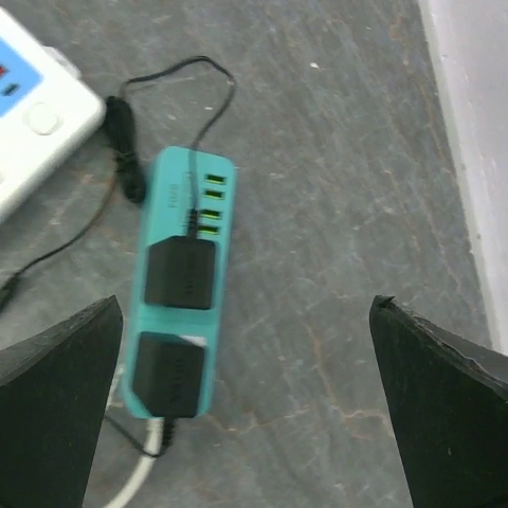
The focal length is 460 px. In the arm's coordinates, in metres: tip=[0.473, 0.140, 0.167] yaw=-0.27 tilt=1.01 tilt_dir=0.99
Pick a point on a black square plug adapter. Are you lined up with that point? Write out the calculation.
Black square plug adapter: pixel (178, 273)
Going straight down, the gripper lands at: (177, 297)
Offset right in the picture ≈ 0.000 m
Offset up in the picture ≈ 0.011 m
Picture right, in the arm's axes = (cos(yaw), sin(yaw)) = (cos(-0.27), sin(-0.27)) = (0.964, -0.267)
Picture up, in the arm's axes = (-sin(yaw), cos(yaw)) = (0.267, 0.964)
Move = offset right × picture right + offset up × picture up = 0.000 × (0.964, -0.267) + 0.011 × (0.267, 0.964) = (0.003, 0.011) m
Goal = tip + move = (0.473, 0.140) + (0.003, 0.011) = (0.476, 0.151) m
Distance to move = √(0.003² + 0.011²) = 0.011 m
Lined up (within 0.02 m)? 0.011 < 0.02, so yes
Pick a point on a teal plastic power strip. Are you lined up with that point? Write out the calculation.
Teal plastic power strip: pixel (168, 180)
Going straight down, the gripper lands at: (177, 297)
Offset right in the picture ≈ 0.009 m
Offset up in the picture ≈ 0.066 m
Picture right, in the arm's axes = (cos(yaw), sin(yaw)) = (cos(-0.27), sin(-0.27)) = (0.964, -0.267)
Picture up, in the arm's axes = (-sin(yaw), cos(yaw)) = (0.267, 0.964)
Move = offset right × picture right + offset up × picture up = 0.009 × (0.964, -0.267) + 0.066 × (0.267, 0.964) = (0.026, 0.061) m
Goal = tip + move = (0.473, 0.140) + (0.026, 0.061) = (0.499, 0.201) m
Distance to move = √(0.026² + 0.061²) = 0.066 m
Lined up (within 0.02 m)? 0.066 ≥ 0.02, so no
